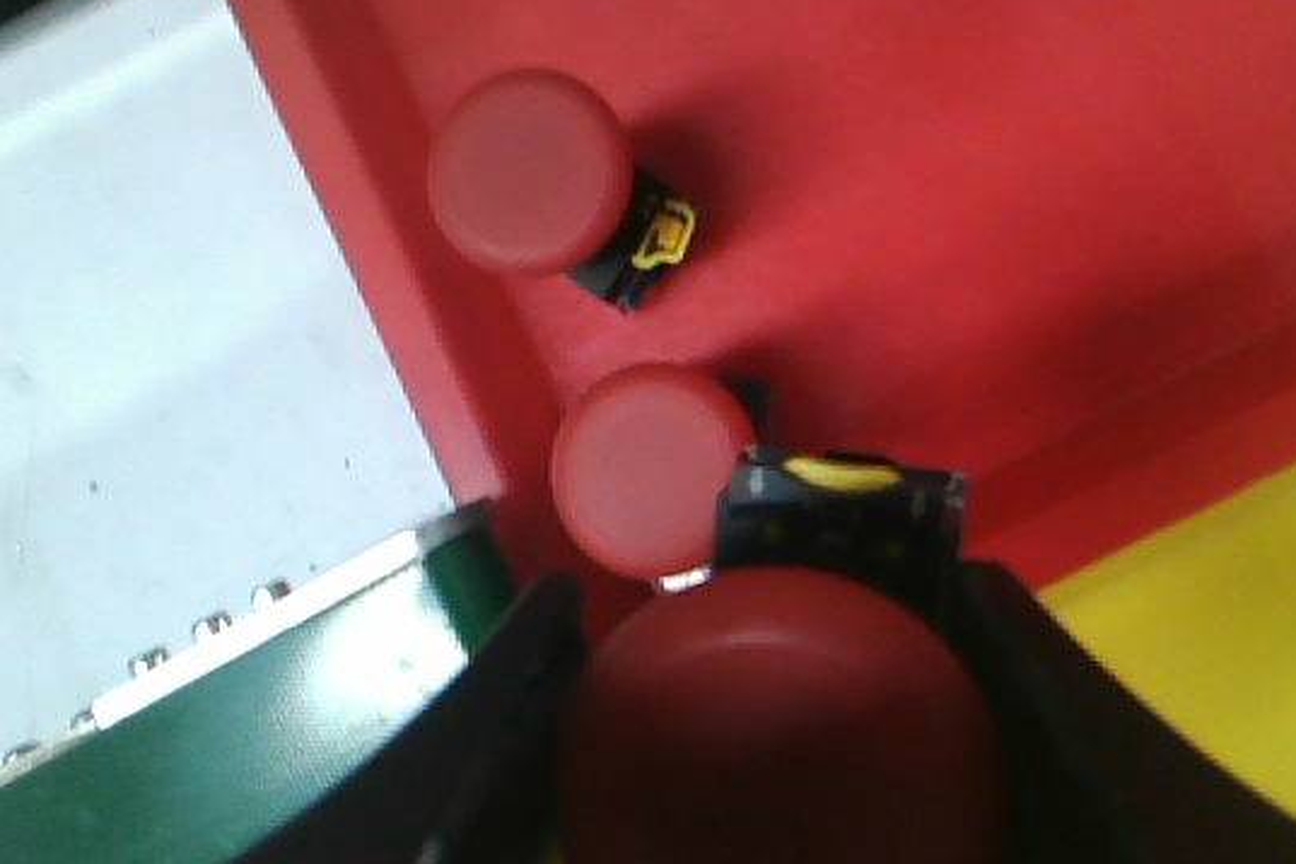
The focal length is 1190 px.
**To pick up the red button @ x=532, y=172, how wide is it across?
Options: 3.8 cm | 7.0 cm | 2.1 cm**
3.8 cm

**Tell me the distance between the red tray @ x=1099, y=129 and the red button @ x=532, y=172.
Options: 6.7 cm | 14.1 cm**
14.1 cm

**Could you figure out which of the red tray and the red button @ x=532, y=172 is farther away?
Options: the red tray | the red button**
the red tray

